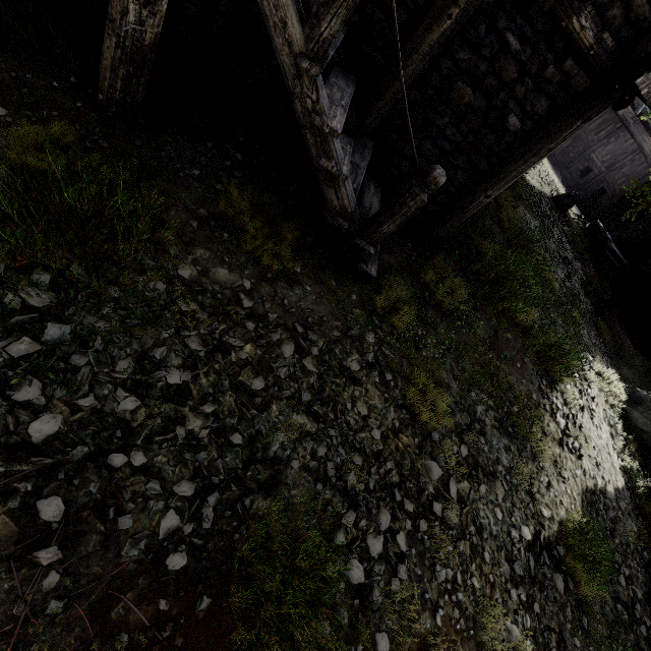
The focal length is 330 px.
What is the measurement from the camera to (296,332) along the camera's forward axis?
395 cm

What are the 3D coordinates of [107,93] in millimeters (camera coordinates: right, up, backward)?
(-2397, 2554, -3576)

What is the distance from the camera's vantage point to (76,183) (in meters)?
2.78

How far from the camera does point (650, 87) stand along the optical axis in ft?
13.6

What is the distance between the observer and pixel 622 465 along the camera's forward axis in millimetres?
8156

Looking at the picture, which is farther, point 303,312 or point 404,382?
point 404,382

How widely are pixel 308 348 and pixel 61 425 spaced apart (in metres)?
2.41

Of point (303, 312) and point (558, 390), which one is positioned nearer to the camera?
point (303, 312)

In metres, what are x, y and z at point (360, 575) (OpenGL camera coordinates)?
(0.34, -2.39, -3.12)

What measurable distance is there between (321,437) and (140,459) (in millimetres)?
1746

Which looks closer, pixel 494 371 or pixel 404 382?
pixel 404 382

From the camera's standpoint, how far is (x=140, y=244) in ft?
10.1

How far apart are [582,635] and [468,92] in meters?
8.18

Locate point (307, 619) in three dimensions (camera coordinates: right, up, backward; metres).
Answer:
(-0.15, -2.41, -2.66)

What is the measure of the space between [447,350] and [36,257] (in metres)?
5.58

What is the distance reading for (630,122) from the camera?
25.4 metres

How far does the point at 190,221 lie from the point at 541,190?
1732 centimetres

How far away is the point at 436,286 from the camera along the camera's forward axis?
6180 millimetres

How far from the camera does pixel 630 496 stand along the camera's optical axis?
7523 mm

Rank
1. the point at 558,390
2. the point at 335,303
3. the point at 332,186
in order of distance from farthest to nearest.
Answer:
1. the point at 558,390
2. the point at 335,303
3. the point at 332,186

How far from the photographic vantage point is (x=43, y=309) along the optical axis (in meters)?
2.56

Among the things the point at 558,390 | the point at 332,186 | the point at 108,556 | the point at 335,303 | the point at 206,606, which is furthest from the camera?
the point at 558,390

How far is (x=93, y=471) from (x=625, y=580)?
894cm
